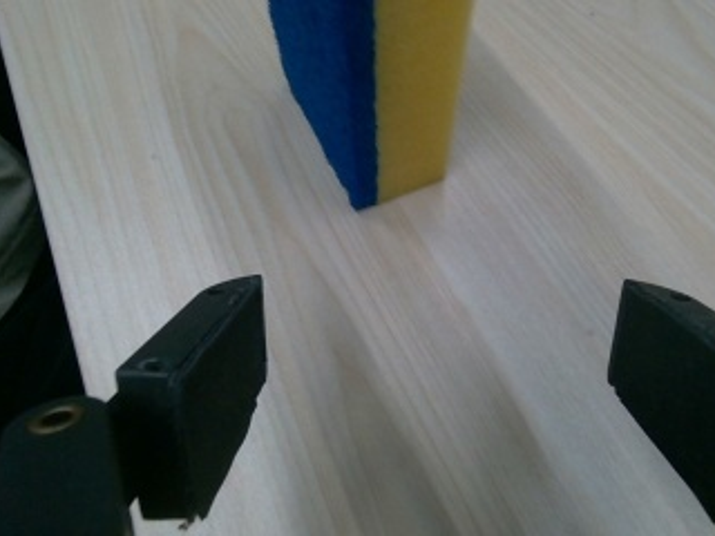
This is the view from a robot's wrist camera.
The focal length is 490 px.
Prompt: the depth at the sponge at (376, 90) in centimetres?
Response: 12 cm

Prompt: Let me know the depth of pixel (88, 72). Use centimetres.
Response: 20 cm

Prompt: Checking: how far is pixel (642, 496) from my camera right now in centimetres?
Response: 12 cm

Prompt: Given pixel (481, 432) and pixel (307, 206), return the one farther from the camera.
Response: pixel (307, 206)

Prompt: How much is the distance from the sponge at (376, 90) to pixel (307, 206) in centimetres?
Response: 5 cm

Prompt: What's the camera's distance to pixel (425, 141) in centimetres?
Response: 14 cm

